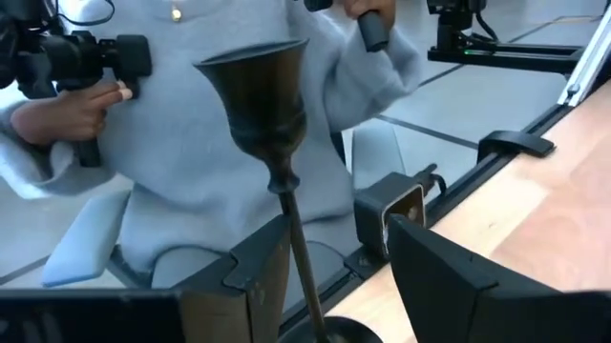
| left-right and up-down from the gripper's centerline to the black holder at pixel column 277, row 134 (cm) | left 1.8; up 3.6 |
